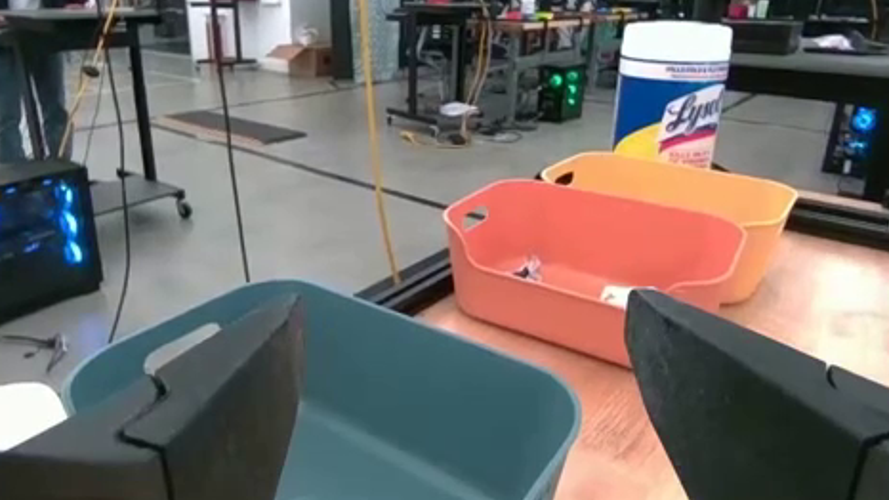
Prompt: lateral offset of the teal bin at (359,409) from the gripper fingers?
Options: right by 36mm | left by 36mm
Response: left by 36mm

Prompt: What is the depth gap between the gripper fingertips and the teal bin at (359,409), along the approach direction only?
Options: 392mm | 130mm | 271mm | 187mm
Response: 187mm

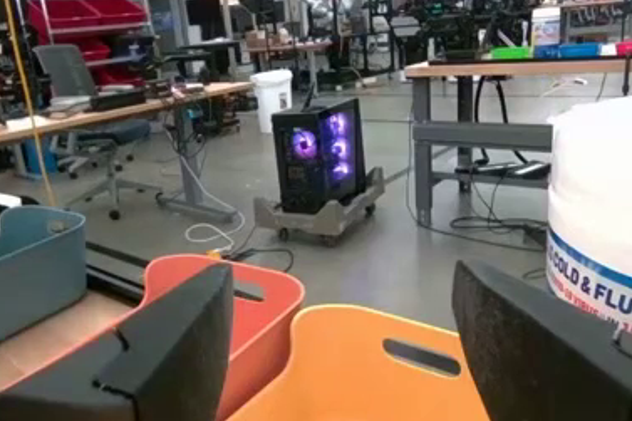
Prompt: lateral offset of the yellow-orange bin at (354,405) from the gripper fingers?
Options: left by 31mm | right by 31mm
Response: right by 31mm

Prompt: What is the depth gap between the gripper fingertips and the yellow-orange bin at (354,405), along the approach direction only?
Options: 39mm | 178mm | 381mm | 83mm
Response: 178mm

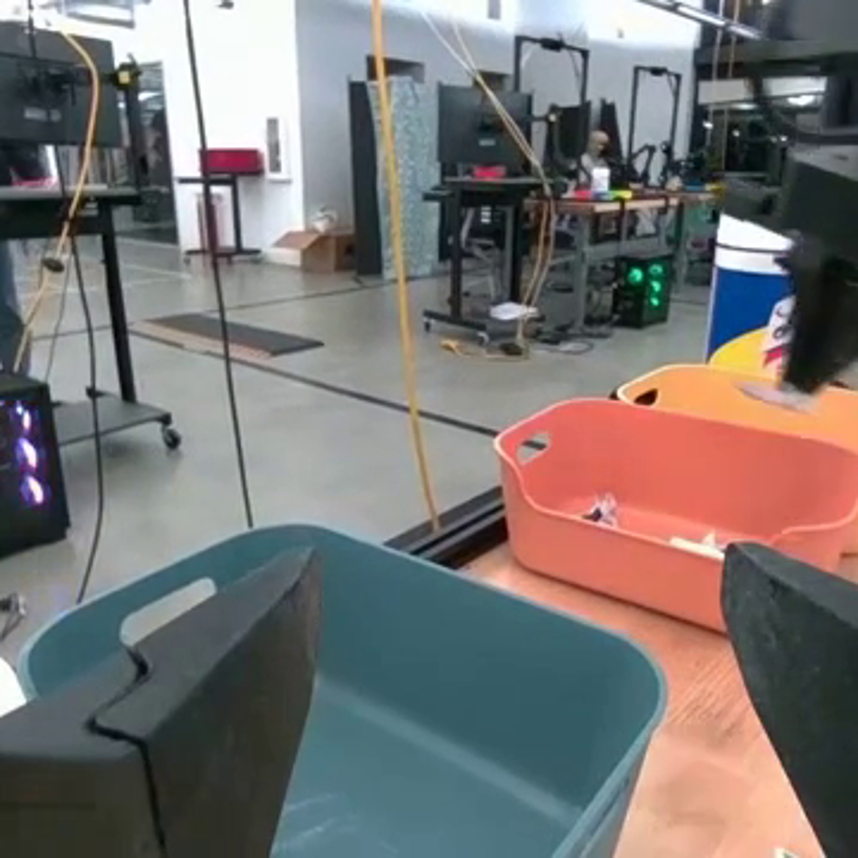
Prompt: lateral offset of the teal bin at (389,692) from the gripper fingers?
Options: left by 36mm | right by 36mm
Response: left by 36mm

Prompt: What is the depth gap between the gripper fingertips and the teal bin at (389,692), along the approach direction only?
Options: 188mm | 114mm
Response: 188mm

